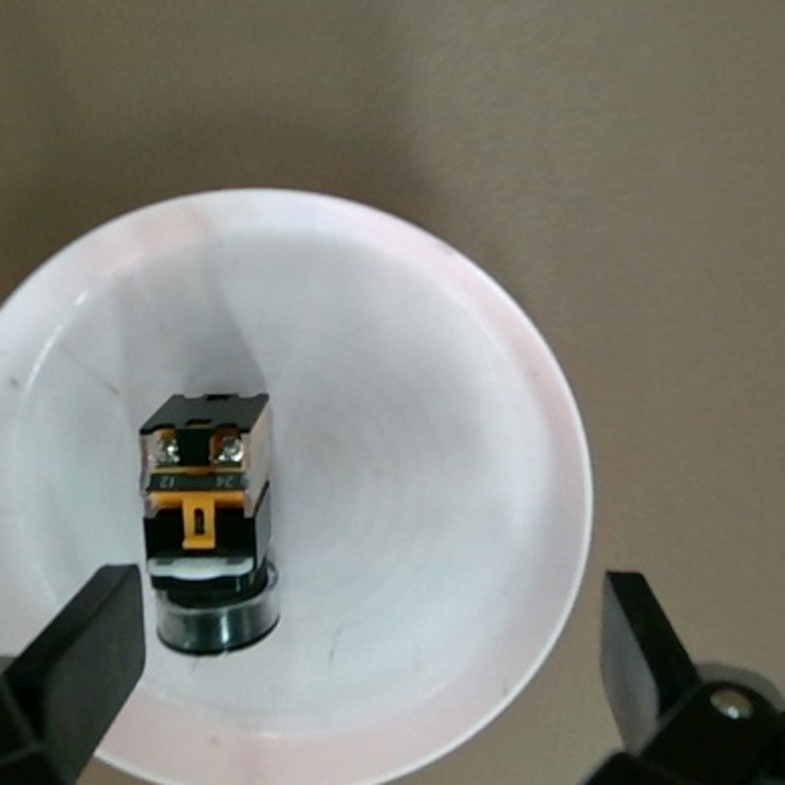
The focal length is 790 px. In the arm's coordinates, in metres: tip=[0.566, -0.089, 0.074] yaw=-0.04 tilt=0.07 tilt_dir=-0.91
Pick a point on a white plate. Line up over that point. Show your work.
White plate: pixel (433, 494)
Spot straight below the gripper: (382, 463)
Offset right in the picture ~ 0.015 m
Offset up in the picture ~ -0.010 m
Picture right, in the arm's axes = (cos(yaw), sin(yaw)) = (cos(-0.04), sin(-0.04)) = (0.999, -0.040)
Picture up, in the arm's axes = (-sin(yaw), cos(yaw)) = (0.040, 0.999)
Move = offset right * picture right + offset up * picture up = 0.015 * (0.999, -0.040) + (-0.010) * (0.040, 0.999) = (0.015, -0.011) m
Target = tip + move = (0.566, -0.089) + (0.015, -0.011) = (0.581, -0.100) m
Distance to move = sqrt(0.015**2 + (-0.011)**2) = 0.019 m
Lined up already (within 0.02 m)? 0.019 < 0.02, so yes
